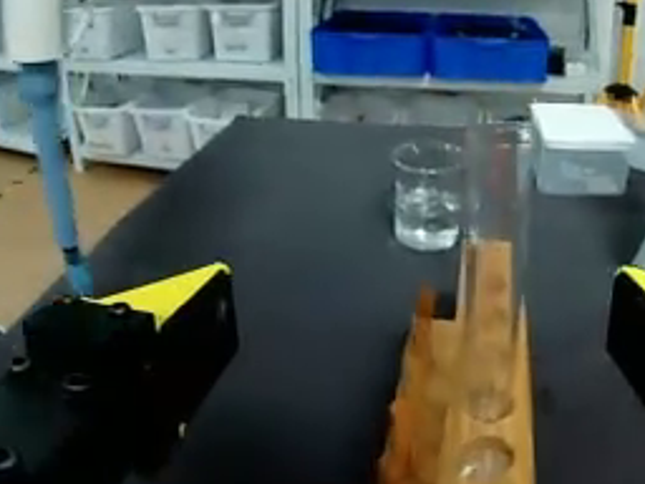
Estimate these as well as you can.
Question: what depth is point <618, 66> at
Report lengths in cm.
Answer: 155.3cm.

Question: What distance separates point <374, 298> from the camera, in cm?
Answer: 42.0cm.

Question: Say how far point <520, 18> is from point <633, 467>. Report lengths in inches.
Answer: 85.4in.

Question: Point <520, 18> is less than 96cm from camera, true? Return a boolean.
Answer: False

